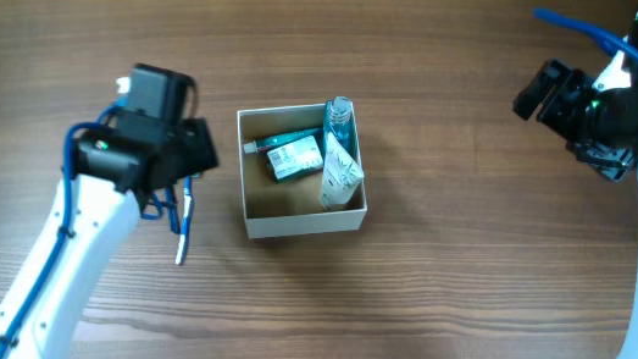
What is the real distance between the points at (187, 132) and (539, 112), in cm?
39.9
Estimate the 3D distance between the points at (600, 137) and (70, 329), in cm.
51.0
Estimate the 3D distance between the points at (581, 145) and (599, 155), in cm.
2.3
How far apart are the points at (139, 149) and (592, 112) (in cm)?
43.3
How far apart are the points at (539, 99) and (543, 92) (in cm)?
0.8
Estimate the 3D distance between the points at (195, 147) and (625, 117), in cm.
44.9
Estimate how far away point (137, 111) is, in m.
0.556
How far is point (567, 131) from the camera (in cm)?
58.1
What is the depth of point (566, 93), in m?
0.576
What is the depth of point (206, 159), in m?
0.685
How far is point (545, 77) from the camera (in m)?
0.594
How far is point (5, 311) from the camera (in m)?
0.425
